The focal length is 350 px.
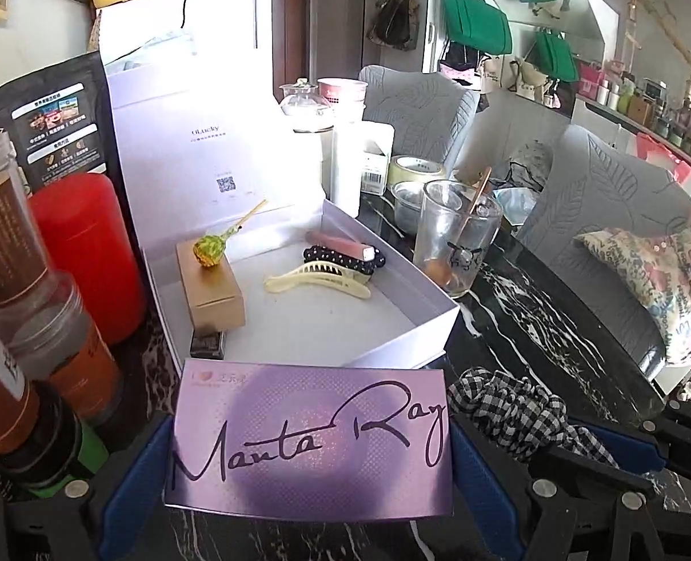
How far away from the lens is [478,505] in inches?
3.07

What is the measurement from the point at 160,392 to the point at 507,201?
6.329 feet

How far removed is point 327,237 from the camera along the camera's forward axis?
1.304 feet

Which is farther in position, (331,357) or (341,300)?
(341,300)

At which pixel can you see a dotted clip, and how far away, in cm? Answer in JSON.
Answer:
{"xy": [349, 259], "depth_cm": 36.0}

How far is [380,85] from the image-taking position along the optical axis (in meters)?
0.869

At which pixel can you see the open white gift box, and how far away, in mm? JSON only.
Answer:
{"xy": [423, 331], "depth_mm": 267}

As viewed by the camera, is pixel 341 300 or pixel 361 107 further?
pixel 361 107

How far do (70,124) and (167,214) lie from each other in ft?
0.520

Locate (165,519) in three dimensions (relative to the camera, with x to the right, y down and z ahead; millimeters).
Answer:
(-119, 160, 173)

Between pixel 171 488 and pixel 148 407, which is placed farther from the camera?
pixel 148 407

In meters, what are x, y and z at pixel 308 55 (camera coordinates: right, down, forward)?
(-0.326, -2.517, 3.301)

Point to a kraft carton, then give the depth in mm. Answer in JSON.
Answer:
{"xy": [212, 296], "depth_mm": 264}

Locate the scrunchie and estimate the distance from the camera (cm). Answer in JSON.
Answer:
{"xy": [509, 405], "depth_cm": 11.7}

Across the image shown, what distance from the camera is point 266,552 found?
16.9 centimetres

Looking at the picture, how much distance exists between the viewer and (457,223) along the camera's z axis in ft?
1.037

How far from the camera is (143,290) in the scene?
308 millimetres

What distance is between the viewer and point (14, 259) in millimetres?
142

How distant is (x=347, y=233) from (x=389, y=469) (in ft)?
1.071

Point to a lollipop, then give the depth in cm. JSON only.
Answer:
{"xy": [209, 251], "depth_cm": 27.7}

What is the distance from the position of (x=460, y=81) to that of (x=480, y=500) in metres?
2.135

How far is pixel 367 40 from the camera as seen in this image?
2557 millimetres

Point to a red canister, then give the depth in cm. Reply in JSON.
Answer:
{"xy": [86, 251], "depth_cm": 22.2}
